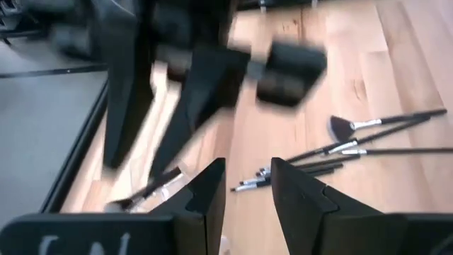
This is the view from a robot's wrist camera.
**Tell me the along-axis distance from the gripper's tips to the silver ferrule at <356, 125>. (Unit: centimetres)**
21.5 centimetres

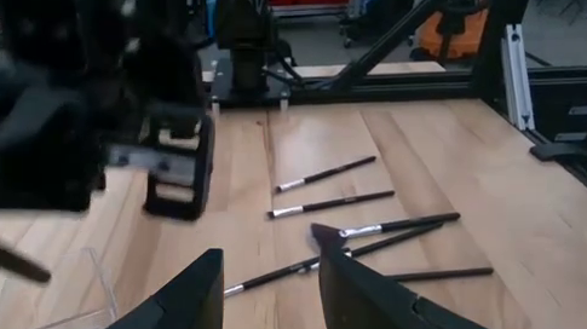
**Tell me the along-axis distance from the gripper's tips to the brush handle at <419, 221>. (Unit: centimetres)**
25.3 centimetres

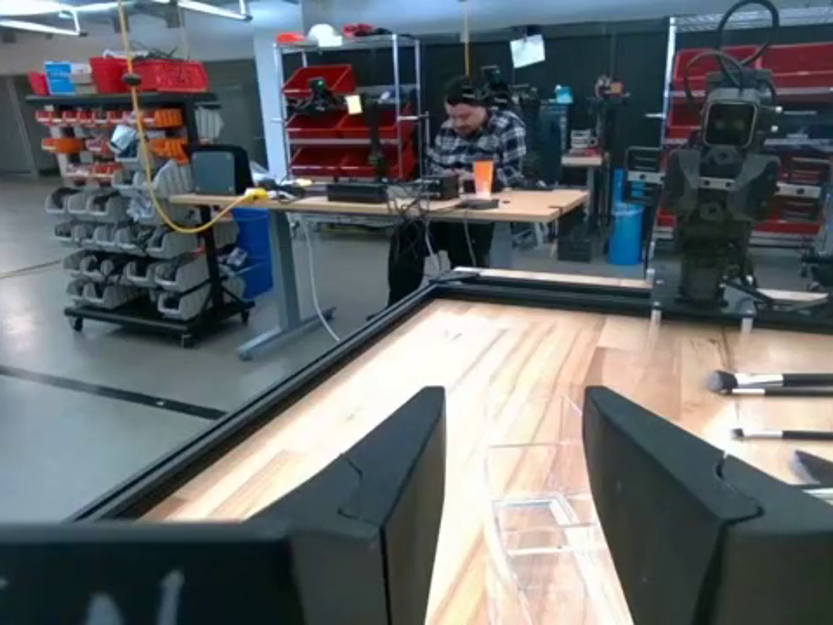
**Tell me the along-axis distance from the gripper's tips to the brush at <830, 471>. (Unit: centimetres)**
25.0 centimetres

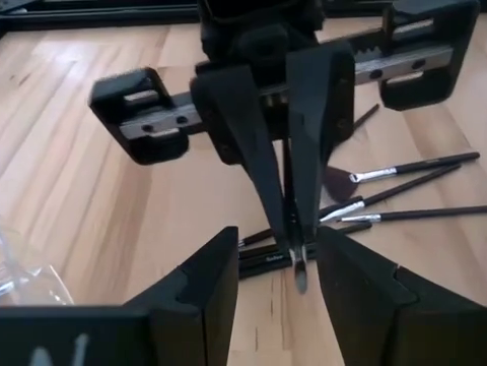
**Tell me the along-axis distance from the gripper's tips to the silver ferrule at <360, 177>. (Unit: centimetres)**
17.2 centimetres

